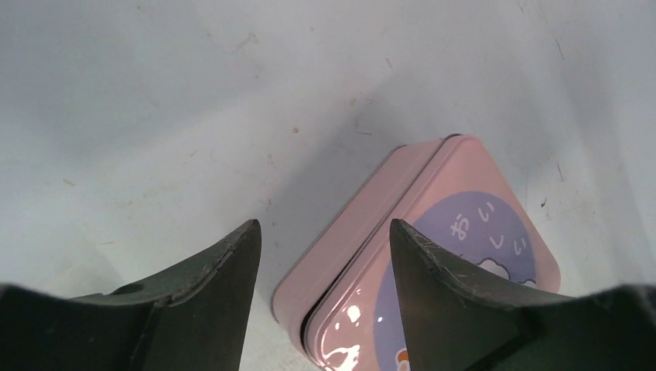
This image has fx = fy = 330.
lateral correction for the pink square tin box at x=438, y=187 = Right.
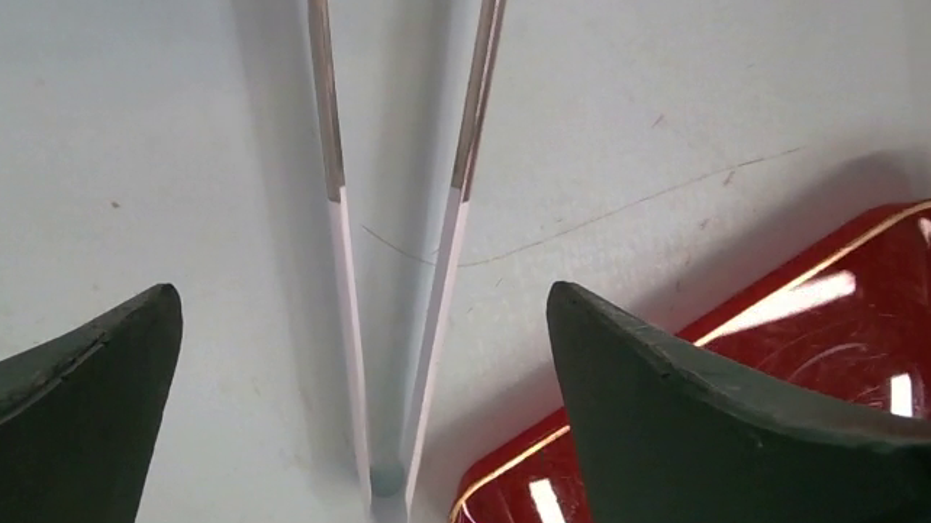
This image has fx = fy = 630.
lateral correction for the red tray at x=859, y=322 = Right.
